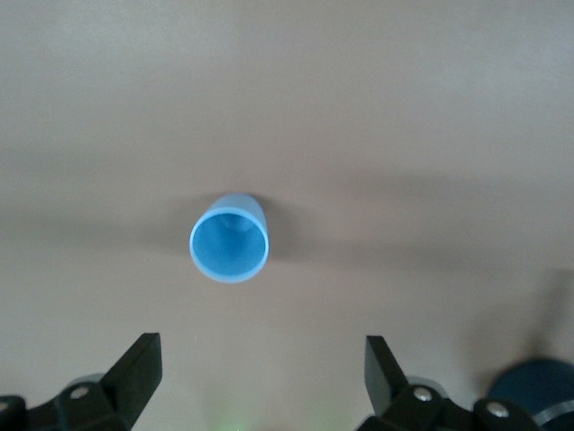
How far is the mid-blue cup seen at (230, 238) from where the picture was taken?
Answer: 426 mm
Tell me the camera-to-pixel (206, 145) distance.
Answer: 417 mm
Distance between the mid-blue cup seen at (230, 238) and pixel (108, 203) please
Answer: 166 mm
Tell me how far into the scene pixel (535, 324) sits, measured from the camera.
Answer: 504 mm
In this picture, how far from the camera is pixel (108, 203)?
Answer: 442 mm
